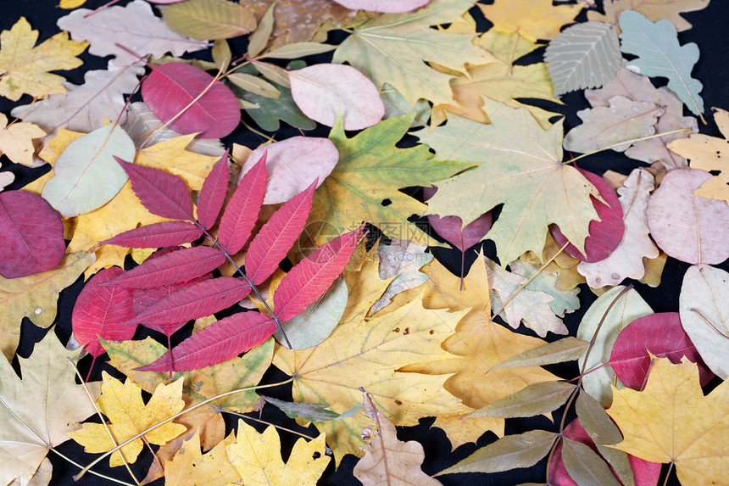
Is the green maple leaf at column 511, row 179 small enough across to fit a 9in opening? Return a boolean. Answer: true
What's the minimum gripper opening that fits around the yellow maple leaf at column 131, row 418, in inches? Just the number. Answer: 2.2
Need the red leaflet at column 216, row 343's length. In inches, please. Just the number. Answer: 2.8
